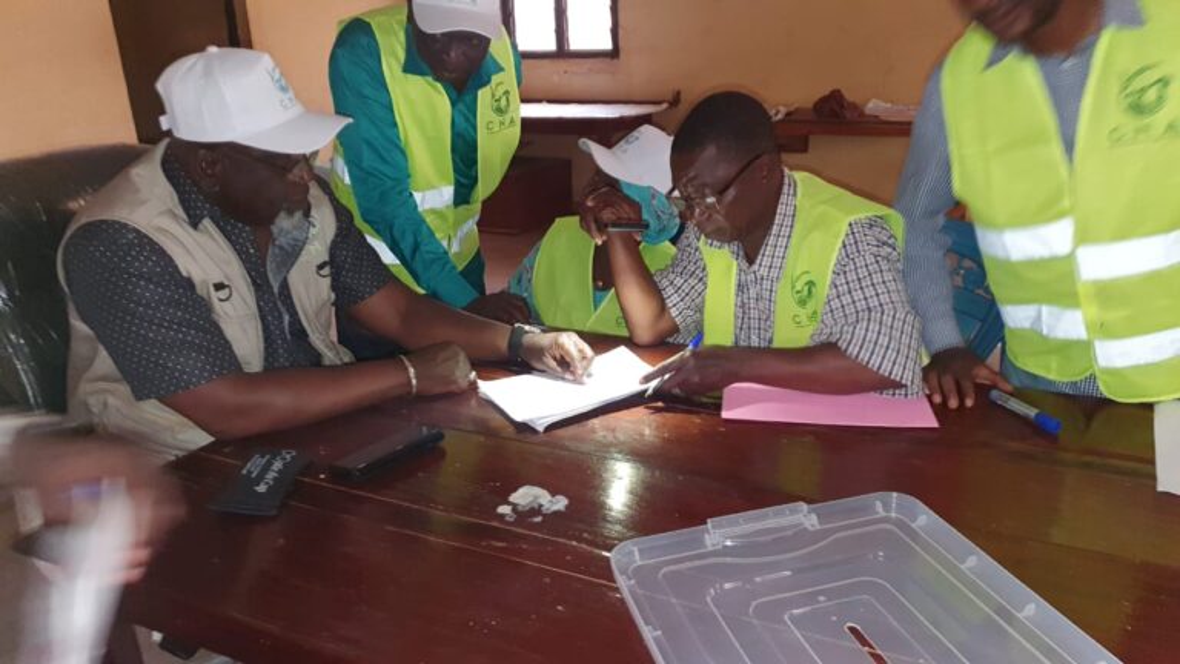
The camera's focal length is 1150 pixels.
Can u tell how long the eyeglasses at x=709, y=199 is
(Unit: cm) 16 cm
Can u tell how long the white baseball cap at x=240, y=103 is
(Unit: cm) 27 cm
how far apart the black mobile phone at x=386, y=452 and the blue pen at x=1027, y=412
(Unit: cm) 84 cm
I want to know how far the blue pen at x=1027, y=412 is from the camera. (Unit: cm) 153 cm
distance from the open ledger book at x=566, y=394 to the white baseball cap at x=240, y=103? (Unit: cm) 62 cm
